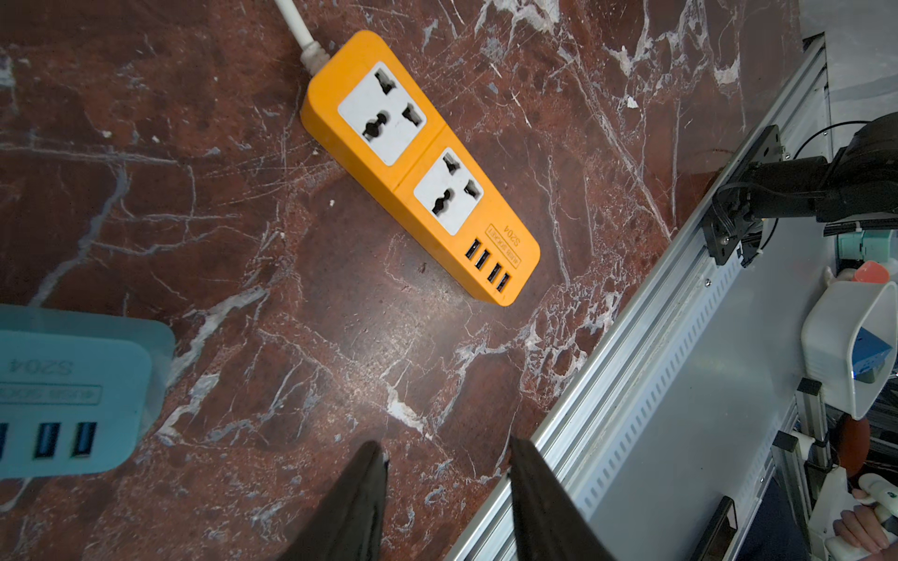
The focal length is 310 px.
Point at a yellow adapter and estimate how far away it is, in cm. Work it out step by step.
Position in the image: (369, 113)
Opposite edges: (324, 64), (530, 274)
Apparent size = √((530 − 324)² + (274 − 64)²) = 294 px
Actual size ≈ 15.8 cm
Distance = focal length × actual size ÷ apparent size = 310 × 15.8 ÷ 294 = 16.7 cm
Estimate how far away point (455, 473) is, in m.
0.238
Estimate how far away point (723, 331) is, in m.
0.423
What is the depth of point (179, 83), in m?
0.141
